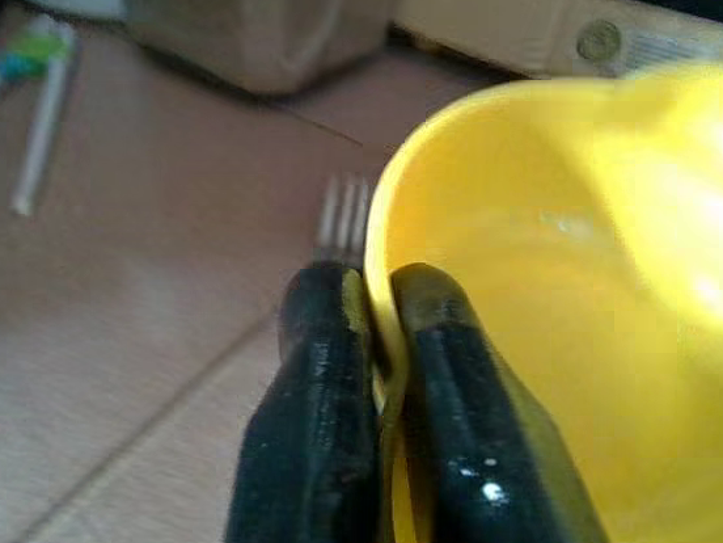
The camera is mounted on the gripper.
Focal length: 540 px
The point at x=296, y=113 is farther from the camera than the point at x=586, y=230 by 98 millimetres.
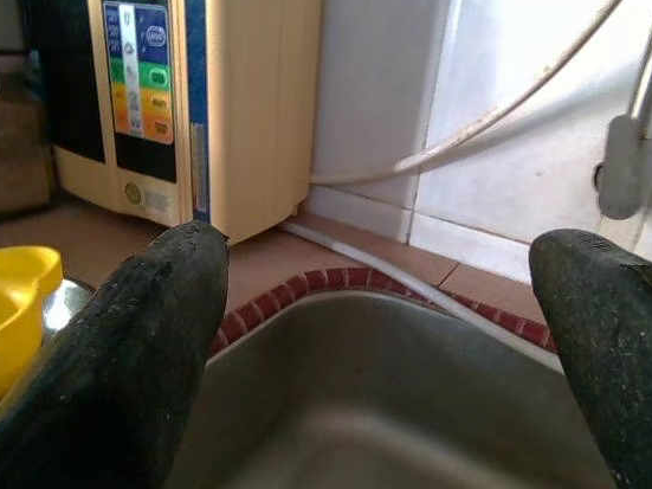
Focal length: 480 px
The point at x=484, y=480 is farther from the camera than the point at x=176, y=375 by 321 millimetres.
